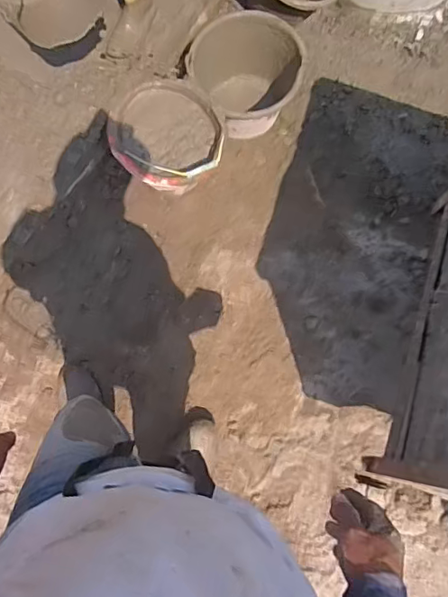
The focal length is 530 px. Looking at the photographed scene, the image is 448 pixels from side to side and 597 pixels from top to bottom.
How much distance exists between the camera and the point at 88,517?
0.364 metres

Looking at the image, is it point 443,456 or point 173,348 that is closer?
point 443,456

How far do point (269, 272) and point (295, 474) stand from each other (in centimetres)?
51.0

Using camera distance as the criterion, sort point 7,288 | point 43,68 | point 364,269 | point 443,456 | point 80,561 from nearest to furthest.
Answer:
1. point 80,561
2. point 443,456
3. point 7,288
4. point 364,269
5. point 43,68

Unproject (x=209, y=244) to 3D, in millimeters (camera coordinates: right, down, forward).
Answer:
(-40, -145, 1400)

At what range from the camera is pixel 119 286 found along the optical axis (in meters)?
1.345

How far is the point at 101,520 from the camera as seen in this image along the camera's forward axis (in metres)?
0.357

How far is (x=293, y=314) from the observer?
137.8 cm

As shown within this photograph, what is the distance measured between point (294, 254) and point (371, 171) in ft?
1.174

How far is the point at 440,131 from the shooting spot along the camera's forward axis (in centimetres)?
153.8

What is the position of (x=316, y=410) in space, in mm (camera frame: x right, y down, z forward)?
(231, 279, 1345)

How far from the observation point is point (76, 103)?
1.521m

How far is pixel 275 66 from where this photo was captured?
1.467m

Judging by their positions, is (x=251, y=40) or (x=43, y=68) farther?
(x=43, y=68)

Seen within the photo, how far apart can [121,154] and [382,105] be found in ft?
2.632

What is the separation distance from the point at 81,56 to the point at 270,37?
0.595 metres

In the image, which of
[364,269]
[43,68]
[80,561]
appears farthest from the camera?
[43,68]

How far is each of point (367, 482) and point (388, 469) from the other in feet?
1.224

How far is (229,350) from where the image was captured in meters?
1.347

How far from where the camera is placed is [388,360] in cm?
136.8

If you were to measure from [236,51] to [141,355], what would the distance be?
88.7 cm

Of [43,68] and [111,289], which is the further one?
[43,68]

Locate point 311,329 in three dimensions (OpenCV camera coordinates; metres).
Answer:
(0.223, 0.078, 1.370)
